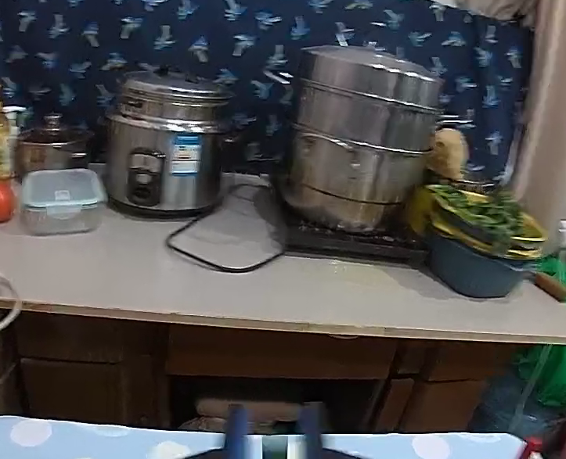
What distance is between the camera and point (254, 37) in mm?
1052

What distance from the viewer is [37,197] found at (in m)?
0.756

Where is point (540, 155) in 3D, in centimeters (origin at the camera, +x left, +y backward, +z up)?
(-65.4, -109.8, 20.6)

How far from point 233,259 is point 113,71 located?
23.38 inches

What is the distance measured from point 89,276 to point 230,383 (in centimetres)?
54.6

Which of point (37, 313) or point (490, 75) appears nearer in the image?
point (37, 313)

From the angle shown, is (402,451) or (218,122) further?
(218,122)

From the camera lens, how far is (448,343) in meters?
0.863

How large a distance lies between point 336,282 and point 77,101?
0.772 metres

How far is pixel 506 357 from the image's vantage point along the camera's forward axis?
2.991 ft

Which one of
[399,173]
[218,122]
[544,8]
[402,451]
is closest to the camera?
[402,451]

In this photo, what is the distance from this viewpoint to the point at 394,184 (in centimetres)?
84.0

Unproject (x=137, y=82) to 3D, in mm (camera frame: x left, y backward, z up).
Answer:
(263, -828, 275)

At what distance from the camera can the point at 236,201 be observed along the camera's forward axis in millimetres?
1061

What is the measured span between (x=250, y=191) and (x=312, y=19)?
0.435 metres

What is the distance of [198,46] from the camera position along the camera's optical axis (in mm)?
1046

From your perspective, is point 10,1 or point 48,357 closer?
point 48,357

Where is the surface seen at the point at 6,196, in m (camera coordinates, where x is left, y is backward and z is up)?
(0.506, -0.784, 0.074)

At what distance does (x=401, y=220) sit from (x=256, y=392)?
0.546 m

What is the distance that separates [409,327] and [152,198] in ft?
1.660

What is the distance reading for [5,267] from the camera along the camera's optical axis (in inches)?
25.72

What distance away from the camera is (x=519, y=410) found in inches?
38.32

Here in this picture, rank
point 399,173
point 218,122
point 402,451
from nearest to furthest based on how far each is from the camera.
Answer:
point 402,451 < point 399,173 < point 218,122
